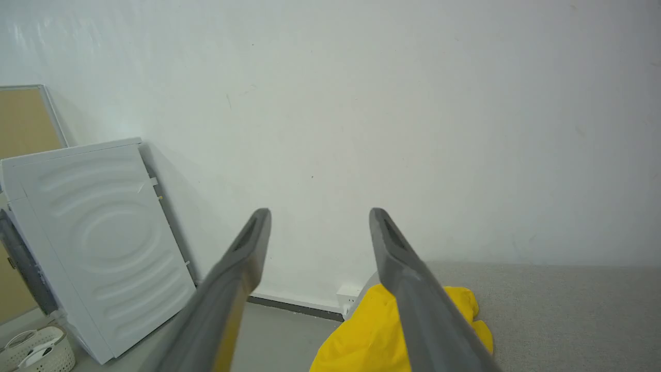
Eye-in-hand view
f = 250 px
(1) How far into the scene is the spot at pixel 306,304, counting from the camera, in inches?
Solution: 39.5
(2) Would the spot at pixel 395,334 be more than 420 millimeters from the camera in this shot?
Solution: no
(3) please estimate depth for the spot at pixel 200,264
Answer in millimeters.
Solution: 1268
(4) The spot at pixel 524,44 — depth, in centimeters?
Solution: 45.7
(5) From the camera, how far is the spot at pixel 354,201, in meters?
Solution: 0.744
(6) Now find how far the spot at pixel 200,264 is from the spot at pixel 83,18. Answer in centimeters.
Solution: 125.5
